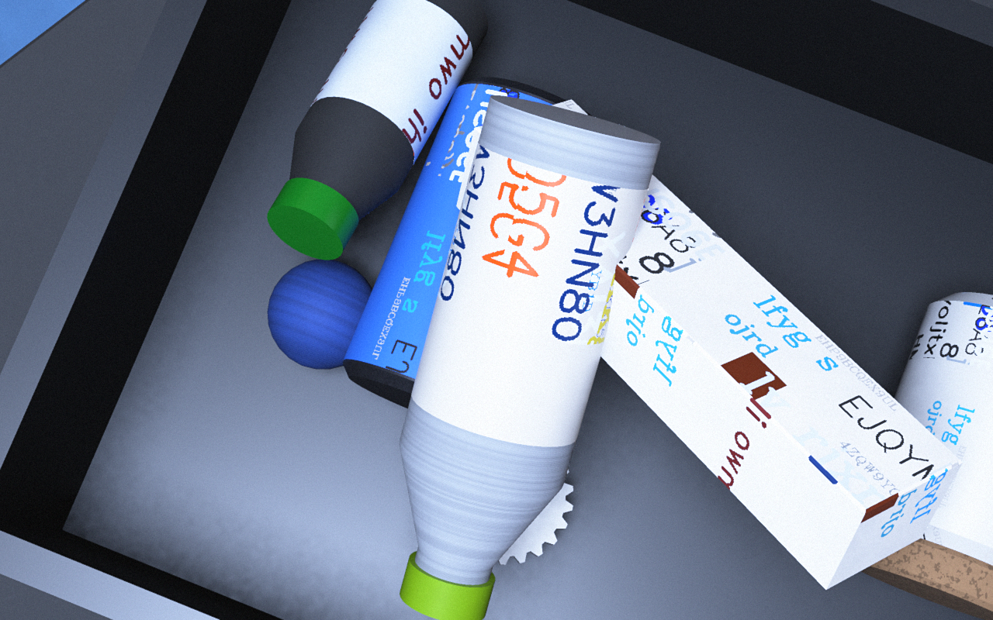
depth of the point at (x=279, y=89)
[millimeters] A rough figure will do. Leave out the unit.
712
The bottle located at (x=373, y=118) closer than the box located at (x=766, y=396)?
Nope
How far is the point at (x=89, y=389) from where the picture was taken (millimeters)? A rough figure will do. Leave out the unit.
643
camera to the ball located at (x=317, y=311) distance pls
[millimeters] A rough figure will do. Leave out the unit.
655
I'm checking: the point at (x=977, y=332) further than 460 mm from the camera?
Yep
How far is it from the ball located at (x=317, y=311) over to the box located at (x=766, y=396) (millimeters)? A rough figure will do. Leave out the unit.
203
